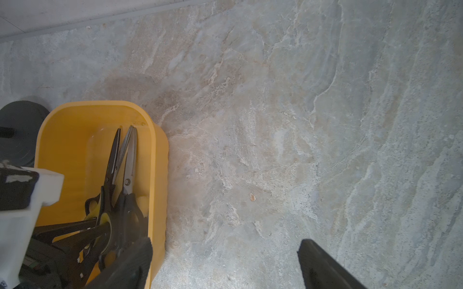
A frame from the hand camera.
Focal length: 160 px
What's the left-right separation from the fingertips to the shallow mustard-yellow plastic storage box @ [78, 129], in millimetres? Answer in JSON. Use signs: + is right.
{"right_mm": -228}

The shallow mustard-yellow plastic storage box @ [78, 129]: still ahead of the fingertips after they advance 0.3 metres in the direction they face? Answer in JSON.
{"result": false}

